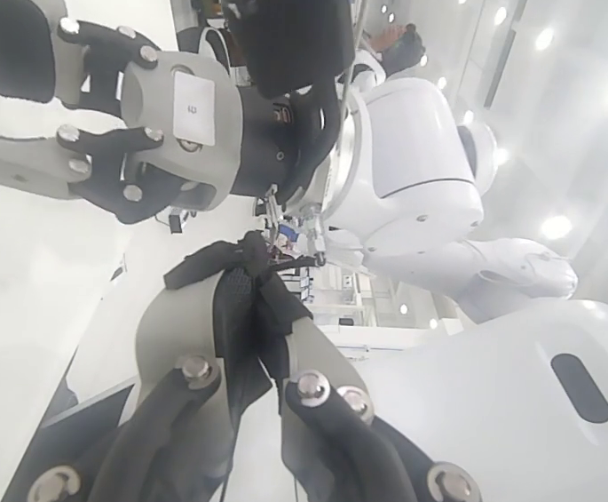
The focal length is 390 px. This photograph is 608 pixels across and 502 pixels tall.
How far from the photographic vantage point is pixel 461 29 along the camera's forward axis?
6202 mm

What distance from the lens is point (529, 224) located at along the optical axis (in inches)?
207.77

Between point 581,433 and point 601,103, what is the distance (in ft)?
17.324

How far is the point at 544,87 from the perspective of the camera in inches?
203.57

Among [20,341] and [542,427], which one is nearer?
[20,341]

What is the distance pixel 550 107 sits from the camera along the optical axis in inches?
200.51

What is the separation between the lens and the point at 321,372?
95mm

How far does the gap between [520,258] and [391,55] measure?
7.414 feet

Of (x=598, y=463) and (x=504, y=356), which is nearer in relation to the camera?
(x=598, y=463)

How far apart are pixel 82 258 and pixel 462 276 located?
482mm

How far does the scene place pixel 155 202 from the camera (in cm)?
19.1

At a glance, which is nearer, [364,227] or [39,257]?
[364,227]

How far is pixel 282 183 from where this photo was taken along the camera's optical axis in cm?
22.2

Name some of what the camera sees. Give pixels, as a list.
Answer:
- tie (249, 254)

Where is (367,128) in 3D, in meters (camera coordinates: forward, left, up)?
(0.226, -0.032, 0.065)

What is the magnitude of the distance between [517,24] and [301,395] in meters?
6.586

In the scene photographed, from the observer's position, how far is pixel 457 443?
0.373 meters

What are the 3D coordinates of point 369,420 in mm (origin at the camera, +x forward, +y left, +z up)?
(83, -13, -36)
